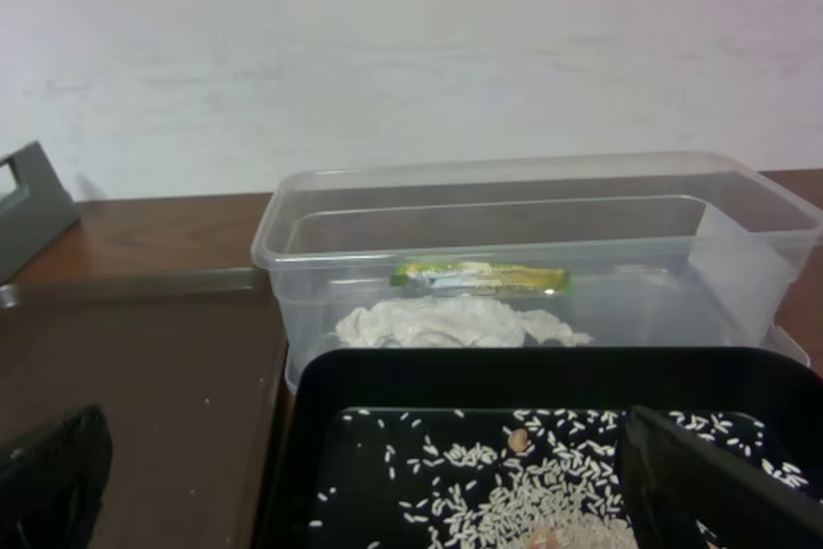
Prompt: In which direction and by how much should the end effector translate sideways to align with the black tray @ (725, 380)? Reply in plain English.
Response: It comes to 8.2 in right.

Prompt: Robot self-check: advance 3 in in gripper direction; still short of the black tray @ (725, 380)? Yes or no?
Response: yes

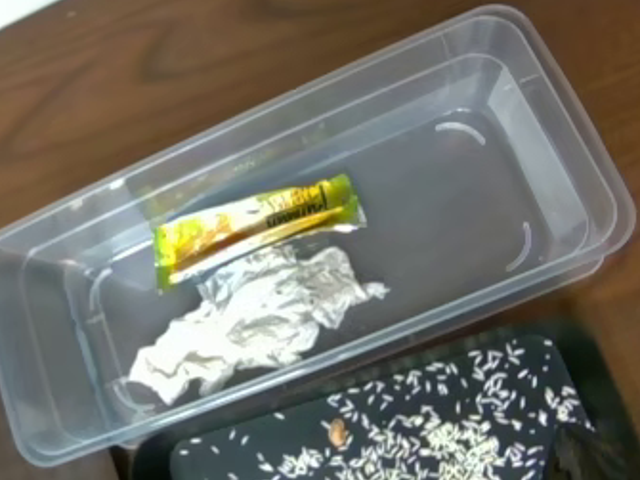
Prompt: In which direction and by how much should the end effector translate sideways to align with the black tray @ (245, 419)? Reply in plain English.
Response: It comes to 0.3 in right.

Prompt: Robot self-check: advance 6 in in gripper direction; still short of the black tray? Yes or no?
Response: yes

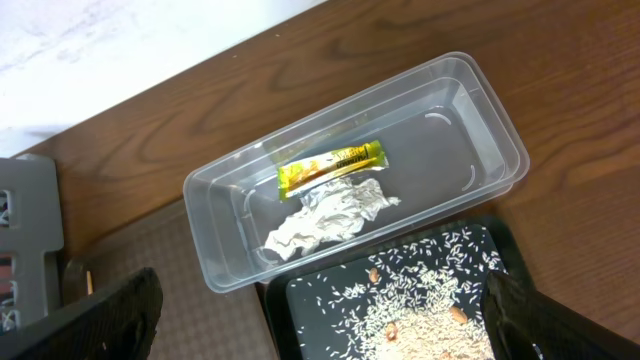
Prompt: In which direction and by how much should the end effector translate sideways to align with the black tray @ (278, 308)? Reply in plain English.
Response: It comes to 1.9 in left.

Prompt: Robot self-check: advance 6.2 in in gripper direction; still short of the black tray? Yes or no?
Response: yes

